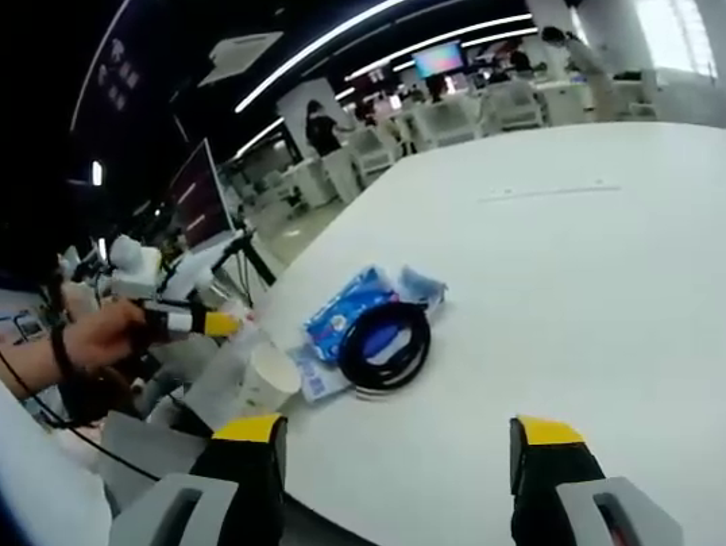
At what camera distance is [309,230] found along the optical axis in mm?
3457

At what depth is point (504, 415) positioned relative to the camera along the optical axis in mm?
200

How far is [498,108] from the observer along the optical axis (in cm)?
248.7

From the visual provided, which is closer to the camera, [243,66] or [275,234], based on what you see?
[243,66]

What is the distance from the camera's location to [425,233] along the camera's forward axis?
0.525 metres

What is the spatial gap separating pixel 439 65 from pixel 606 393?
363.8 centimetres

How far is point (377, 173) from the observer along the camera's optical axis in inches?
127.07

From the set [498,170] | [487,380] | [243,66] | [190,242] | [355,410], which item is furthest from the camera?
[243,66]

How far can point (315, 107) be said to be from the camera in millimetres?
3081

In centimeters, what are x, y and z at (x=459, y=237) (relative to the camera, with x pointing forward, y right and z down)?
(45.9, 16.1, -6.1)

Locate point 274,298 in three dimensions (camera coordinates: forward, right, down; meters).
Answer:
(0.606, -0.194, 0.053)

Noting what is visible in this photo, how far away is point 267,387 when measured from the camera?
278mm

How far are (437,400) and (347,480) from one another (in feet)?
0.384

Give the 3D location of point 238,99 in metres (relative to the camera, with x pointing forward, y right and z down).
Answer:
(3.926, -2.212, -2.975)

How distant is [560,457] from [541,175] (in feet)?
2.043

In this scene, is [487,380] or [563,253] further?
[563,253]

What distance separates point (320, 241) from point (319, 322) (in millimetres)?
412

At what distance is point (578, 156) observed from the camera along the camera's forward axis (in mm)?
512

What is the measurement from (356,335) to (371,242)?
0.298m

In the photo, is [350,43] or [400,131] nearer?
[400,131]

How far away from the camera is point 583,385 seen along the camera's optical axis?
6.95 inches

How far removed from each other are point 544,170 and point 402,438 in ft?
2.003

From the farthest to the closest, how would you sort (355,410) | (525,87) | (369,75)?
(369,75) > (525,87) > (355,410)
